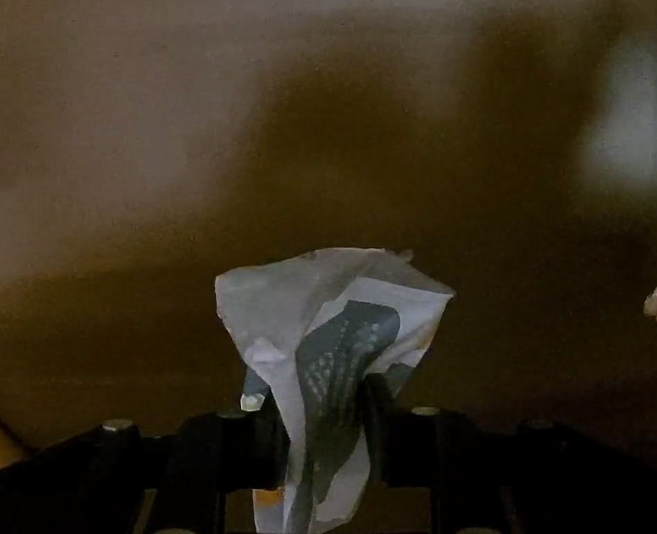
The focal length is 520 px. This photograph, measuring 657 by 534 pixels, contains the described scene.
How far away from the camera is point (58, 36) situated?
0.168 m

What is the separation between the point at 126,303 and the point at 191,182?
6.0cm

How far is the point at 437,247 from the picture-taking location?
205 millimetres

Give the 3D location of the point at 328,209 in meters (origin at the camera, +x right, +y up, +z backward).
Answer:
(0.000, 0.022, -0.198)

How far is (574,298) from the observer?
216mm

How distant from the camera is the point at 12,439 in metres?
0.237

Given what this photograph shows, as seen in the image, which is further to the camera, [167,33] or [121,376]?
[121,376]

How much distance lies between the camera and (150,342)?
0.708 ft

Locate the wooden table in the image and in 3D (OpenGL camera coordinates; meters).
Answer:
(126, 46), at (-0.076, 0.083, -0.172)

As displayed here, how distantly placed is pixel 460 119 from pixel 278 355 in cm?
12.3

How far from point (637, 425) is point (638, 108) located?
0.174 m

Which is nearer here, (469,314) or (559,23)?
(559,23)

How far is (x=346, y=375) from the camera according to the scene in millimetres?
125

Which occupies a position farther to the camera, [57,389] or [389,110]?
[57,389]

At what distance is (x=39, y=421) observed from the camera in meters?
0.229

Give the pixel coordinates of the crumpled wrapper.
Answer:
(334,330)

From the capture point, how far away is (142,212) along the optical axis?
19.6cm

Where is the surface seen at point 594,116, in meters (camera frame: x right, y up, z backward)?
(0.110, 0.062, -0.188)

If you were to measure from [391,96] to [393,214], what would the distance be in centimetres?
4.5
